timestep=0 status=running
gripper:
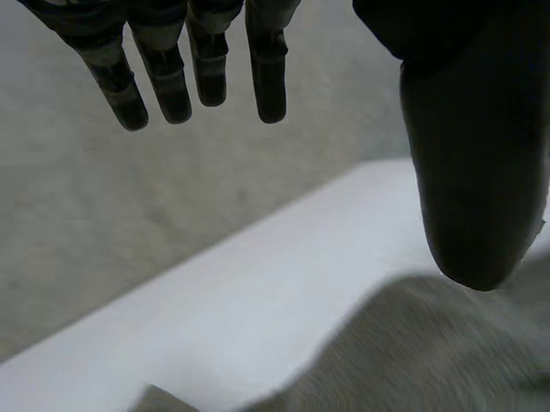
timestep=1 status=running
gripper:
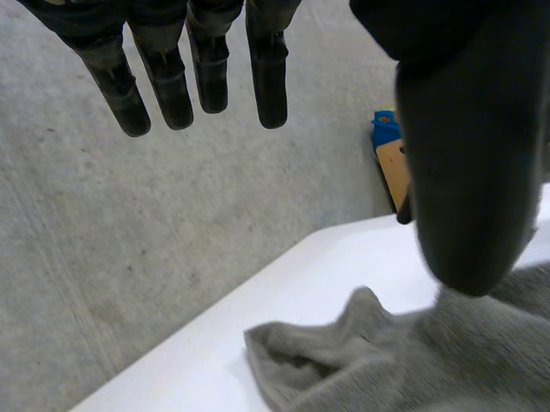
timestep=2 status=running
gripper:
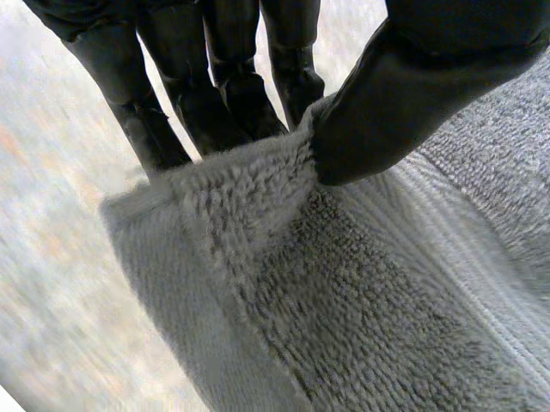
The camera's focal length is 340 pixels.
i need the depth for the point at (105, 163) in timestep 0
22.3 inches
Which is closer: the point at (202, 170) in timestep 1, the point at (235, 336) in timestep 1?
The point at (235, 336) in timestep 1
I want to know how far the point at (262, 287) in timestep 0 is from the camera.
18.8 inches
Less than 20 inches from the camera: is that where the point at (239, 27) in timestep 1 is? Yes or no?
No
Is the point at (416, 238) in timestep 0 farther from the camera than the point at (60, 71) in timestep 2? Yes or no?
No
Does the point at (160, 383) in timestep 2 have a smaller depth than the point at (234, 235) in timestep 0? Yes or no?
Yes
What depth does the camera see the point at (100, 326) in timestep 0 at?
20.4 inches
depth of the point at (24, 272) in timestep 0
19.9 inches
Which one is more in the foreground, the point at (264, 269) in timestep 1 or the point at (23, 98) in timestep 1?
The point at (23, 98) in timestep 1
